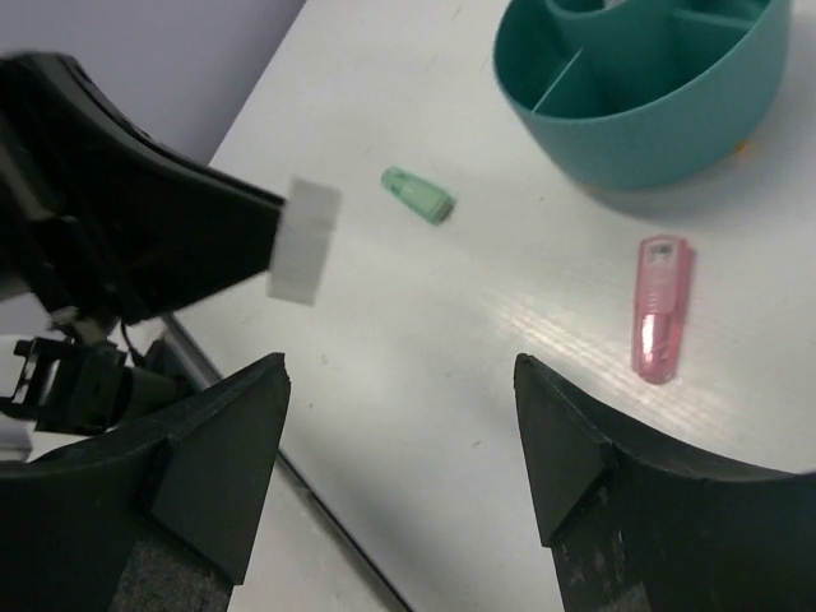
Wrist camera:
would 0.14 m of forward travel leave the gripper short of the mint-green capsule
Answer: Yes.
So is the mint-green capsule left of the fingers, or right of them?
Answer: right
